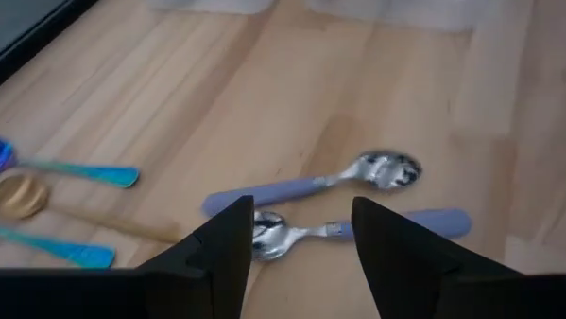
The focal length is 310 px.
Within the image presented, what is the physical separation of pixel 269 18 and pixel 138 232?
0.869 ft

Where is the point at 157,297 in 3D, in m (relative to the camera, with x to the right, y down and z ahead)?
(-0.015, 0.017, 0.037)

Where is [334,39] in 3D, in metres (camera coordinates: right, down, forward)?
(0.053, -0.125, 0.317)

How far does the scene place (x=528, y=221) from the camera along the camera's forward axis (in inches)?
7.83

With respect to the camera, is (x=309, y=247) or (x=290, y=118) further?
(x=290, y=118)

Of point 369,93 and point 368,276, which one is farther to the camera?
point 369,93

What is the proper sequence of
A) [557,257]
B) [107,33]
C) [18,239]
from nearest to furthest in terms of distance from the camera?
[557,257] < [18,239] < [107,33]

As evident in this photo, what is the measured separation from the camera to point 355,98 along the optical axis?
27.1 cm

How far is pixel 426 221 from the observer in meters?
0.201

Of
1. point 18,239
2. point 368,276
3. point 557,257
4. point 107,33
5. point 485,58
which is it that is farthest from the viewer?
point 107,33

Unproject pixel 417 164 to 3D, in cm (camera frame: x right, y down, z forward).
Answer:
(10.0, 0.3, 22.8)

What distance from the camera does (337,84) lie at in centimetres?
28.3

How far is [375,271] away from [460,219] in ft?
0.476

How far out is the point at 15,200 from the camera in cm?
24.1

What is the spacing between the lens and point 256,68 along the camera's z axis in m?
0.307

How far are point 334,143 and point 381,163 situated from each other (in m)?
0.041

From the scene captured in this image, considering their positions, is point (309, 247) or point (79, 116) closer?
point (309, 247)

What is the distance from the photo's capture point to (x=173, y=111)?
0.289 m

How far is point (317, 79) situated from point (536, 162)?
182mm

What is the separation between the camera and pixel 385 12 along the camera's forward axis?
32.7 cm

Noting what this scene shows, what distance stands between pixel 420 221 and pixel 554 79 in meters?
0.186

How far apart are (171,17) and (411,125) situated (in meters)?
0.311

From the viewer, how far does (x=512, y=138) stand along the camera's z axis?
0.233 m
